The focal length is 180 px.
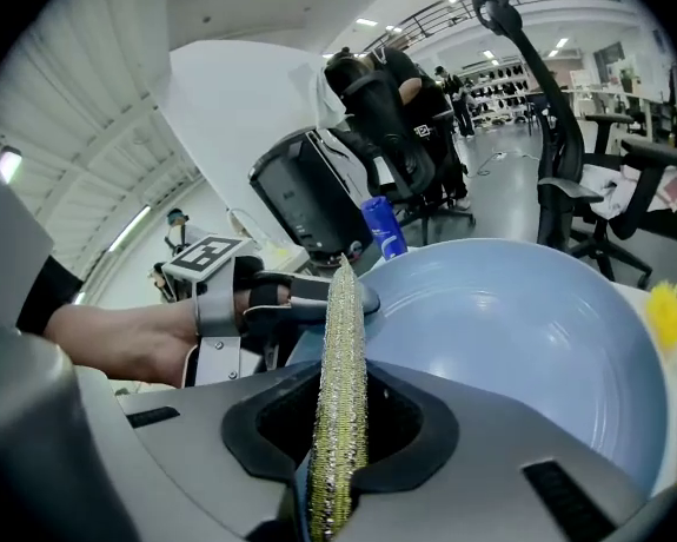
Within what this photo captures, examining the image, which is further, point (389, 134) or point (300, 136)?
point (300, 136)

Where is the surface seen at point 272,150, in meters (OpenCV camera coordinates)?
(-0.439, -0.797, 1.014)

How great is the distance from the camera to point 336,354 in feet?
0.27

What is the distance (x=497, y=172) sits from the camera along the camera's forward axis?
1337mm

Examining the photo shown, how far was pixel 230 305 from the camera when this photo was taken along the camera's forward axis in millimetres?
98

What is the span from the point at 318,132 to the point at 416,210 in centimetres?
94.1

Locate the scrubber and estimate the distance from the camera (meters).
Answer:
[342,363], 0.079 meters

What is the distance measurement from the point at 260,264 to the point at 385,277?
0.386 feet

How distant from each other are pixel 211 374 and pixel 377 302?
0.13 m

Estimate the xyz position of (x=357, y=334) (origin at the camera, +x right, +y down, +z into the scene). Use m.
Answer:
(0.010, 0.034, 0.093)

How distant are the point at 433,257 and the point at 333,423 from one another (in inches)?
6.72

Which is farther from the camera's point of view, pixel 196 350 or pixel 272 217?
pixel 272 217

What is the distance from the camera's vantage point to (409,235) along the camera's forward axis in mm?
1321

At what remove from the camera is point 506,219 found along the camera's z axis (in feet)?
2.94

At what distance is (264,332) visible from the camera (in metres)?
0.14

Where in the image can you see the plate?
(525, 351)

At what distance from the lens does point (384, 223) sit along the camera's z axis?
0.969 feet

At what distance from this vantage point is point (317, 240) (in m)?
1.44

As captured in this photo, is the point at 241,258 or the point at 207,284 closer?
the point at 207,284
